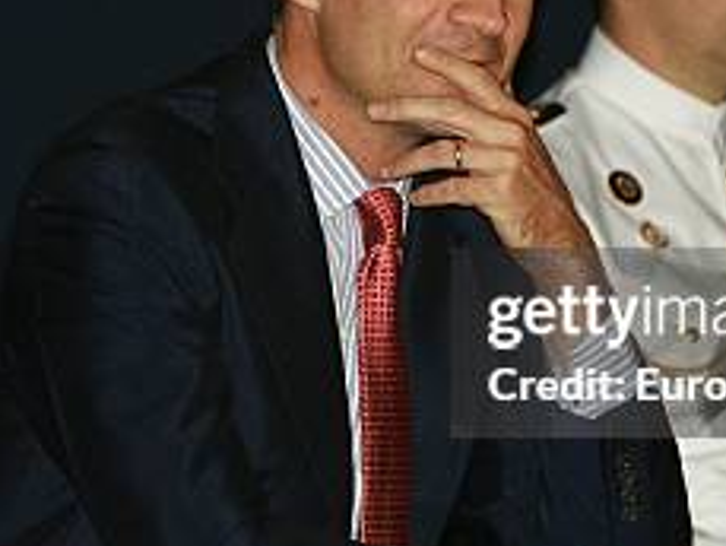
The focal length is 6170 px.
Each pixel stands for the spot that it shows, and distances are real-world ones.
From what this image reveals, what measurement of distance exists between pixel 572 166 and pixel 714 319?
280 mm

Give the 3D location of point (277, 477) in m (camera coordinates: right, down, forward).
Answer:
(-0.08, 0.20, 5.99)

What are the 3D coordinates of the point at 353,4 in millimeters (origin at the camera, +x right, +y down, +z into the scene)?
(-10, -282, 6496)

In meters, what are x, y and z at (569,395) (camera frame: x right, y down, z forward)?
(0.21, 0.12, 6.30)

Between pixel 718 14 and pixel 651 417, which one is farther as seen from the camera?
pixel 718 14

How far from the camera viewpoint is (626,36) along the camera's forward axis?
28.5 feet

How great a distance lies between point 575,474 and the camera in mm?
6303

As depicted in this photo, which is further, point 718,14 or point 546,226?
point 718,14

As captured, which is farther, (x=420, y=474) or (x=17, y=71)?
(x=17, y=71)

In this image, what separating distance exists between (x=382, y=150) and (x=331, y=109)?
7cm

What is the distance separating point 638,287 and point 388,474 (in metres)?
2.00

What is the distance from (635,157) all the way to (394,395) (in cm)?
221

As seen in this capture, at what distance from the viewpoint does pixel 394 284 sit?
6370mm

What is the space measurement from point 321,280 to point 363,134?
13.4 inches

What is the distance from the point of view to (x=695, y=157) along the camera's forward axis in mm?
8522

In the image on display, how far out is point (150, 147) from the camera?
612 cm

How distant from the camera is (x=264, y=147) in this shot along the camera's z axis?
6299 mm

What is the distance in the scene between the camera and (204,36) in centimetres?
848

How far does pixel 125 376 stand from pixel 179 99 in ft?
1.99

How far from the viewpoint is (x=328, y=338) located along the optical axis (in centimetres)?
617

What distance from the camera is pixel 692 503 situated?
26.3ft
